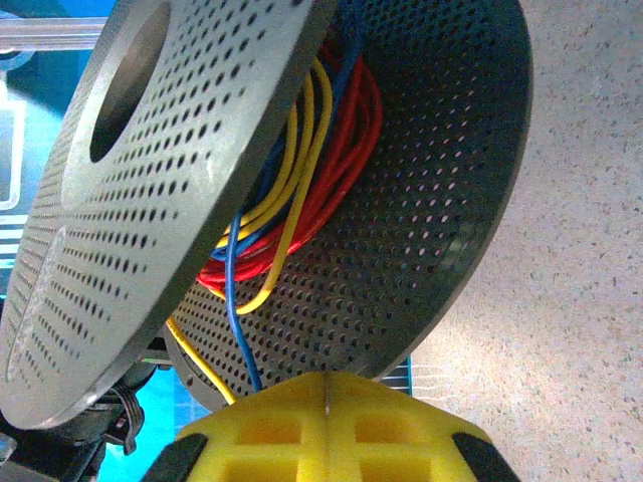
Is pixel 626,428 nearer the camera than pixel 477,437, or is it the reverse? pixel 477,437
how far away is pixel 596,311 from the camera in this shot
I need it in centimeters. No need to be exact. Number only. 20
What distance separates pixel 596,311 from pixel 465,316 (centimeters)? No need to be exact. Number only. 19
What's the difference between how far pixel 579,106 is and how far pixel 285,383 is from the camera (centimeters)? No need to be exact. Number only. 12
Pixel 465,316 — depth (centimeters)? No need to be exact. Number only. 38
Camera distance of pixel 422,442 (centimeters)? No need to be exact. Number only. 6
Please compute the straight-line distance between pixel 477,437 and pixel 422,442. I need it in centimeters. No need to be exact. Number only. 1
